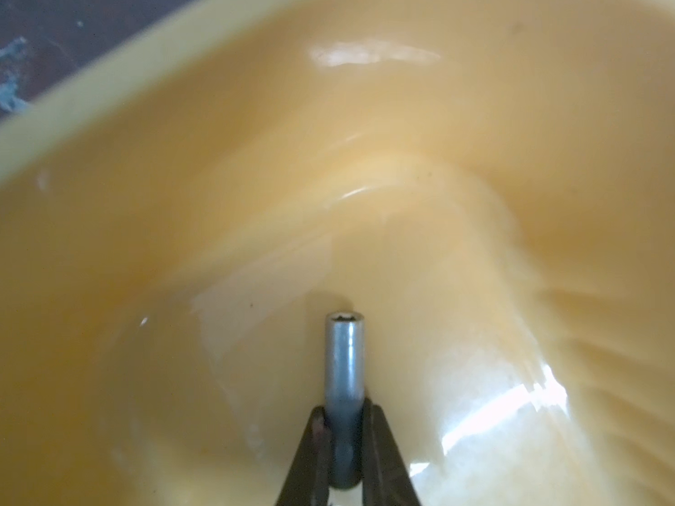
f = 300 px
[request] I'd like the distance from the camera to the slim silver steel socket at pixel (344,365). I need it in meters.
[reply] 0.09 m
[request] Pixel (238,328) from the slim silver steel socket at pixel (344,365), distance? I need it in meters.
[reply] 0.04 m
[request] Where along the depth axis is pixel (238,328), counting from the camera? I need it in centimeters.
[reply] 10 cm
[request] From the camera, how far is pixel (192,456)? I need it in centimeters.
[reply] 10 cm
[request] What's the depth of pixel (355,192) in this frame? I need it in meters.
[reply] 0.09 m
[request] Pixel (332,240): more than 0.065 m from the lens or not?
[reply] Yes
